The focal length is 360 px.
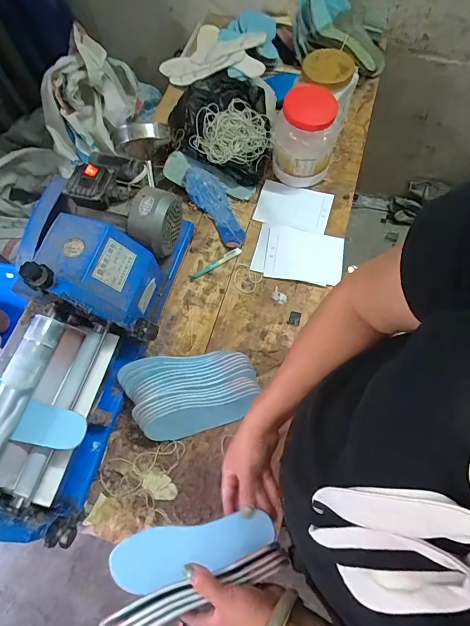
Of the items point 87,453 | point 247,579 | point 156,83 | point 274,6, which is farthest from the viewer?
point 156,83

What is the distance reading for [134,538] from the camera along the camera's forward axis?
0.492 m

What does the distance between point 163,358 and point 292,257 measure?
42.7cm

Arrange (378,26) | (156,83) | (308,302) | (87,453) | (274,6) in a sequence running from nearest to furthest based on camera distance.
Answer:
(87,453) → (308,302) → (378,26) → (274,6) → (156,83)

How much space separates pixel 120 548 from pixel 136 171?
640mm

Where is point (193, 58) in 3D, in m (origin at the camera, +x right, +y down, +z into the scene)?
(-0.130, -0.798, 1.117)

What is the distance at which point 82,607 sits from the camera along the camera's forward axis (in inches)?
44.79

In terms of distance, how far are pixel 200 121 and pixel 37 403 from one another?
2.482ft

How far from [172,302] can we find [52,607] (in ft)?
3.672

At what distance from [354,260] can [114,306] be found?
1311mm

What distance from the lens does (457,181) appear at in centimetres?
154.8

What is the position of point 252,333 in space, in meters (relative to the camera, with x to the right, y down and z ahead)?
(0.038, 0.044, 0.763)

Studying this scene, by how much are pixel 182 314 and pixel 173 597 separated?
1.647ft

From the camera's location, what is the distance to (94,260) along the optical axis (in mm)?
603

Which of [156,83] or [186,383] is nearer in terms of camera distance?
[186,383]

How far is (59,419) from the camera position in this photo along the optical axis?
1.858ft

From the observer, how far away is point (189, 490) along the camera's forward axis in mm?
663

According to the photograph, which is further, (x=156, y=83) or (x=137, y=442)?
(x=156, y=83)

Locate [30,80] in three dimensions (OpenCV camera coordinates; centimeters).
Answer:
(-85.4, -97.0, 148.3)

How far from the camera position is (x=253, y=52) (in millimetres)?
974

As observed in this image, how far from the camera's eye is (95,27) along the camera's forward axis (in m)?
1.393

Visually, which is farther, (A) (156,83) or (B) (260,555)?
(A) (156,83)

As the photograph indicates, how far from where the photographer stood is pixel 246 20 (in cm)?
104.1
